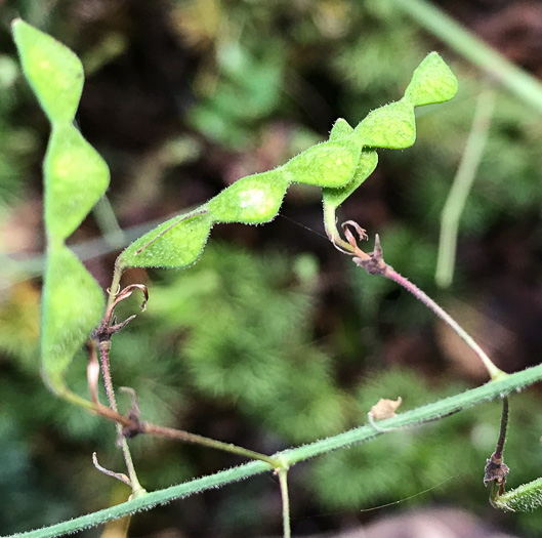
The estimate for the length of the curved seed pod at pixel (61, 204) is 2 cm.
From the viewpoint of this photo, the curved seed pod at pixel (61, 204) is 5 cm away.
